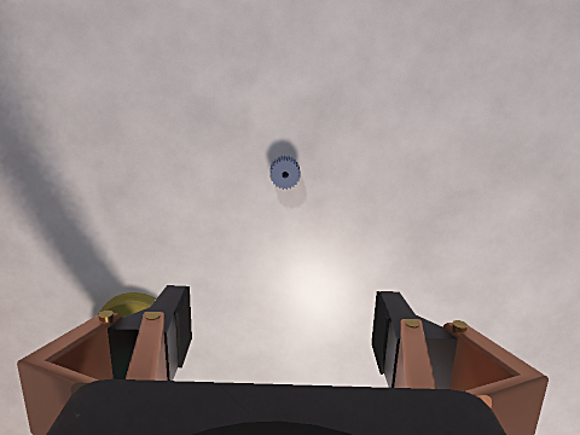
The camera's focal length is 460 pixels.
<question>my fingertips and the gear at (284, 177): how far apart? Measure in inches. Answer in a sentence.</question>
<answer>The distance separating the gear at (284, 177) from the fingertips is 11.3 inches.</answer>
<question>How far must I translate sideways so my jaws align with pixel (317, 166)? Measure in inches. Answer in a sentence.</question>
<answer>With respect to the gripper tips, the lateral displacement of pixel (317, 166) is 1.2 inches right.</answer>
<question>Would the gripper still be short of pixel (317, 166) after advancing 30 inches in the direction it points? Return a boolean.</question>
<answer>False</answer>
